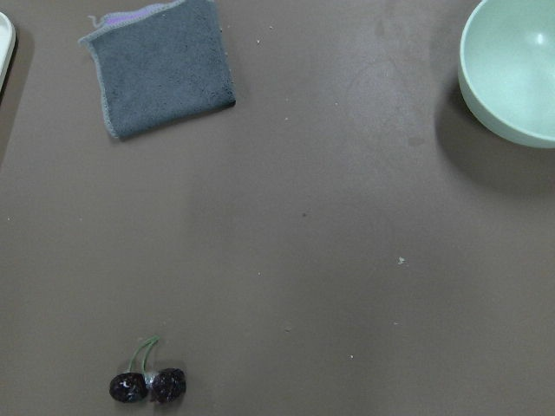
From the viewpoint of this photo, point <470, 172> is 12.9in away.
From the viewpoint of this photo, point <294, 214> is 13.4in away.
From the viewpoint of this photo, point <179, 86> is 14.6in away.
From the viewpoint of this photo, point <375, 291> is 12.5in away.
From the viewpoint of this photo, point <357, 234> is 13.0in away.
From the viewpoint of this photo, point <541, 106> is 12.8in away.
